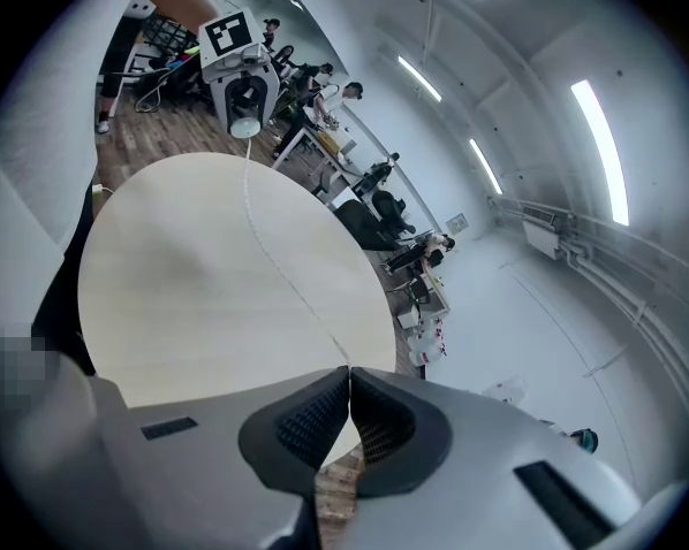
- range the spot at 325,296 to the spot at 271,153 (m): 3.025
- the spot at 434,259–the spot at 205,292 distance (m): 5.188
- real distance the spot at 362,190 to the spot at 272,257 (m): 4.547
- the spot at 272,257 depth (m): 0.446
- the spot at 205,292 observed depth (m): 0.272
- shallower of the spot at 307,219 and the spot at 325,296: spot at 325,296
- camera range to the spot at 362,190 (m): 4.367
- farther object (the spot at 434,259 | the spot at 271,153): spot at 434,259
